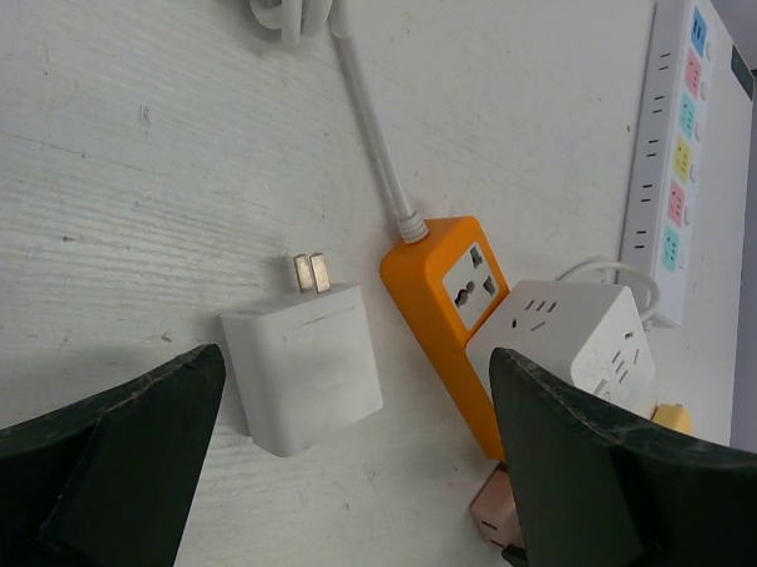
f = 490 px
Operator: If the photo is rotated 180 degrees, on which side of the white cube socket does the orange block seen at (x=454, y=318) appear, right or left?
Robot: Right
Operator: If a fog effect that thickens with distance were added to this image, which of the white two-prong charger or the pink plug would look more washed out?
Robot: The pink plug
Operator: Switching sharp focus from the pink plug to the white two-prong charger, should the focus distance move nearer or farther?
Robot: Nearer
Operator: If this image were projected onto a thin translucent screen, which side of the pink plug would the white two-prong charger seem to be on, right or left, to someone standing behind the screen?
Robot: Right
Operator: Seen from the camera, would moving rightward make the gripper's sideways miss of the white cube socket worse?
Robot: No
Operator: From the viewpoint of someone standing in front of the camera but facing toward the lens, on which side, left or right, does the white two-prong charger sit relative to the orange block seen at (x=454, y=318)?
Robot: Right
